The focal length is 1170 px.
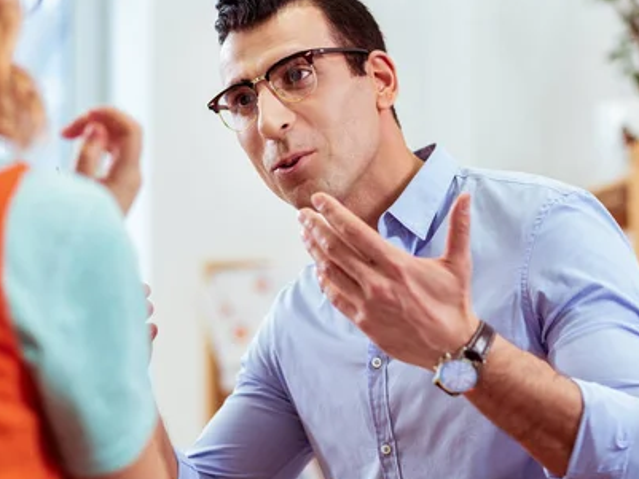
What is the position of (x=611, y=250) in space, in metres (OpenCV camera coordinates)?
(0.36, 0.01, 1.43)

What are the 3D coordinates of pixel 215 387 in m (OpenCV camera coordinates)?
(-0.30, 0.42, 3.34)

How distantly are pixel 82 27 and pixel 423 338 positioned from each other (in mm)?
2851

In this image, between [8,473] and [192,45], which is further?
[192,45]

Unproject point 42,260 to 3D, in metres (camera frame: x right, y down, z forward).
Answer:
(-0.18, 0.01, 0.75)

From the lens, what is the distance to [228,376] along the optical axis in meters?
3.31

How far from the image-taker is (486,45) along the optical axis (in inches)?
138

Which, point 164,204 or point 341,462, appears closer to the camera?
point 341,462

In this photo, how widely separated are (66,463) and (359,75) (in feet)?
3.55

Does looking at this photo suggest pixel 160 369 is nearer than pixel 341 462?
No

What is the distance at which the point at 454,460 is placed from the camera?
1.47 meters

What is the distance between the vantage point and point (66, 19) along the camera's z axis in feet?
12.2

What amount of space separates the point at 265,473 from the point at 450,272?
658mm

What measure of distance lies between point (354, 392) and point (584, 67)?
2.07m

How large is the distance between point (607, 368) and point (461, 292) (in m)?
0.24

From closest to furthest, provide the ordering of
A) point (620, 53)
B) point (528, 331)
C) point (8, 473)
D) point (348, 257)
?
point (8, 473) < point (348, 257) < point (528, 331) < point (620, 53)

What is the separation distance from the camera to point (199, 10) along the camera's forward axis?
3.42m

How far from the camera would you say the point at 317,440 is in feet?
5.33

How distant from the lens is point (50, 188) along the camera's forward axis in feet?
2.52

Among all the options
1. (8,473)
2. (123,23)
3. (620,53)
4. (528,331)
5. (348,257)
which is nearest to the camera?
(8,473)

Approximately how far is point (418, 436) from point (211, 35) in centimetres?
213

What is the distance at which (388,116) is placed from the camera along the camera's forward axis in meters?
1.78

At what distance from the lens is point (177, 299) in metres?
3.34
